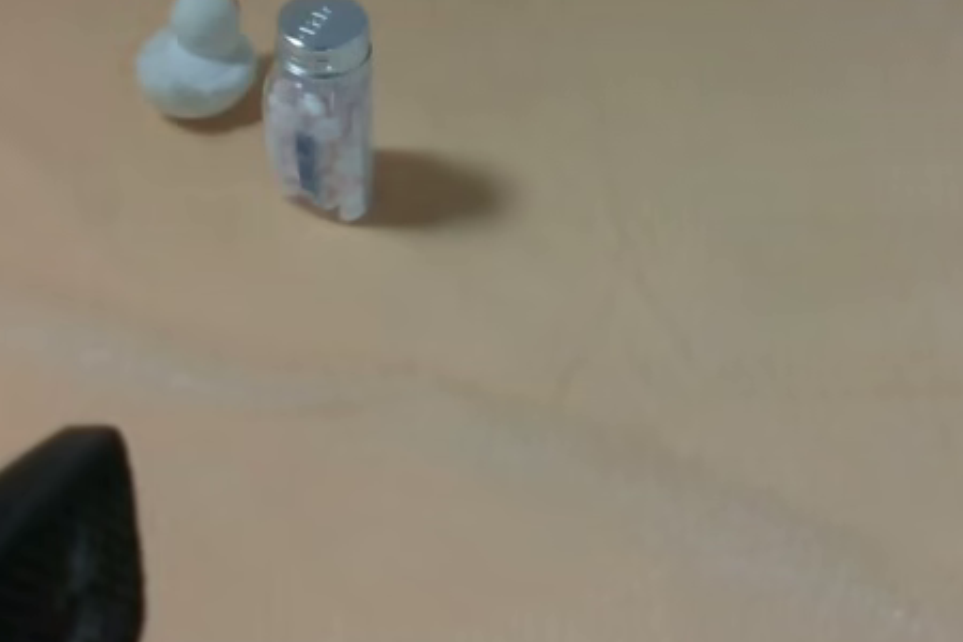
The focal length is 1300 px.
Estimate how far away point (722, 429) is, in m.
0.45
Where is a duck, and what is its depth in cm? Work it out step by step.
Location: (197, 65)
Edge pixels: (163, 113), (239, 7)
Span in pixels = √((239 − 163)² + (113 − 7)²) = 130 px
Physical span ≈ 5.1 cm
Depth = focal length × physical span ÷ span in pixels = 1300 × 5.1 ÷ 130 = 51.0 cm
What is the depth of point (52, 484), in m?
0.09
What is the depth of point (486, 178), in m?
0.51
